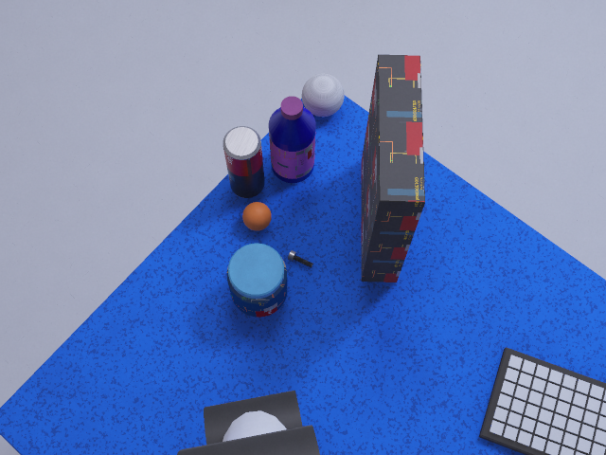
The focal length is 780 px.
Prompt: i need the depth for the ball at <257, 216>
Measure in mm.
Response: About 1141 millimeters

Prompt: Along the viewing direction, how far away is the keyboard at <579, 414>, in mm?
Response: About 1057 millimeters

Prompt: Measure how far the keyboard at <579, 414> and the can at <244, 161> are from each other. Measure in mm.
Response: About 568 millimeters

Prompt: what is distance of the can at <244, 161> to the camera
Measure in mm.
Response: About 1082 millimeters

